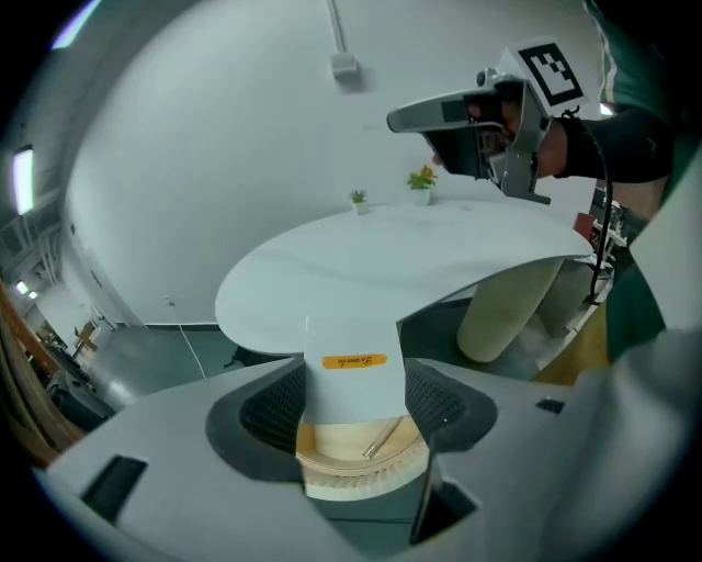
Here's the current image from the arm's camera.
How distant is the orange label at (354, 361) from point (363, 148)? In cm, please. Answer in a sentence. I'd say 72.2 cm.
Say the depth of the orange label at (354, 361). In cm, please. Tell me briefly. About 9.6 cm.
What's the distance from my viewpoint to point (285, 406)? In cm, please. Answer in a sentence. That's 6.5 cm.
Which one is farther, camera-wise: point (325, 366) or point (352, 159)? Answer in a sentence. Point (352, 159), it's more distant.
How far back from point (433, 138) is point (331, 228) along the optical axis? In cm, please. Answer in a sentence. I'd say 39.7 cm.
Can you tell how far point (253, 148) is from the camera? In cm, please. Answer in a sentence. The depth is 51.8 cm.
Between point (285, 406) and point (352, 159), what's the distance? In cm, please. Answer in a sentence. They're about 73.9 cm apart.
